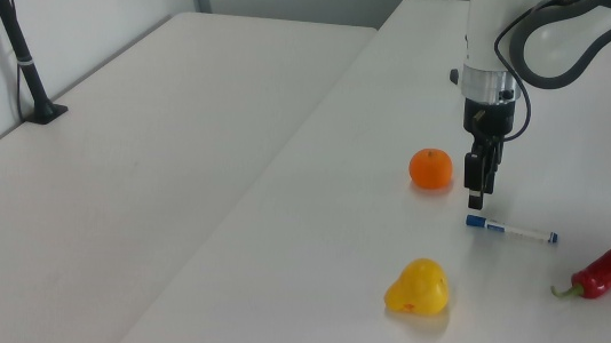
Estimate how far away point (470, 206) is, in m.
1.08
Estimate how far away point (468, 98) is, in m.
1.05
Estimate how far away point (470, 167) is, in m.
1.02
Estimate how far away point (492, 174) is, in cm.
112.0
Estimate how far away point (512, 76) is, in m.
0.98
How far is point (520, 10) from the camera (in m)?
0.95
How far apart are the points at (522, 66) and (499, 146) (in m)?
0.21
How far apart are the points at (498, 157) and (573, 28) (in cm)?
29.0
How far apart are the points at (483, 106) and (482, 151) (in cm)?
6.6
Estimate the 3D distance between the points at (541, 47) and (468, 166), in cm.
23.0
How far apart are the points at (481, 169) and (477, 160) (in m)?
0.01
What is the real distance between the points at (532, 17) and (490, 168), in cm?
26.1
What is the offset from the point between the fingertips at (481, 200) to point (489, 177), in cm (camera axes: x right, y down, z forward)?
1.5, -3.7, 1.1
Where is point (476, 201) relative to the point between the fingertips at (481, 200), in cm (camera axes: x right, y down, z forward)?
-1.4, 0.1, -4.4
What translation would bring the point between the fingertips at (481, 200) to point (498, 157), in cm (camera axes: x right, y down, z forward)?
2.3, -6.8, -2.4
